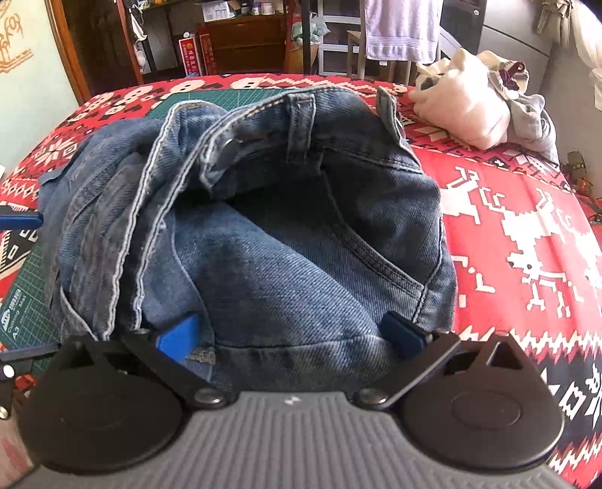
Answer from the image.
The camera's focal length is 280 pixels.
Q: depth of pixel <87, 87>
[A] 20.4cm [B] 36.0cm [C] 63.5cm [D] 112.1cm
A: [D] 112.1cm
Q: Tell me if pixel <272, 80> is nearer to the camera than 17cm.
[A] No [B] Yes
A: [A] No
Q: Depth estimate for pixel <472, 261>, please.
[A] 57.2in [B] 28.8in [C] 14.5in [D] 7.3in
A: [D] 7.3in
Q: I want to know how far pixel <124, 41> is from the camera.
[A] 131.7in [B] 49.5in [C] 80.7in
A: [B] 49.5in
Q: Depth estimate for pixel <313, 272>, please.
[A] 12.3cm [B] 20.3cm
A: [A] 12.3cm
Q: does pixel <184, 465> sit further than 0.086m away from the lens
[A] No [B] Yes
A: [A] No
